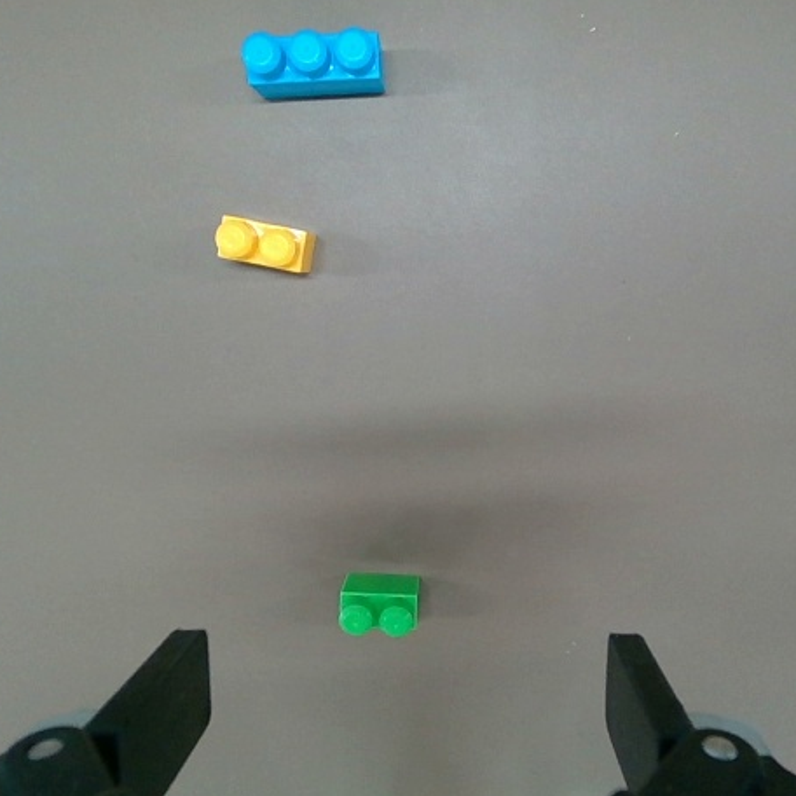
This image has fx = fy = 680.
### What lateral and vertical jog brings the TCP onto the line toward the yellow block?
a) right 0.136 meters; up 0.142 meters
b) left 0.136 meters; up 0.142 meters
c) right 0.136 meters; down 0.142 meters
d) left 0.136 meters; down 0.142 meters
b

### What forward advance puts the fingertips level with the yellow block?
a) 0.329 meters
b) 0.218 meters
a

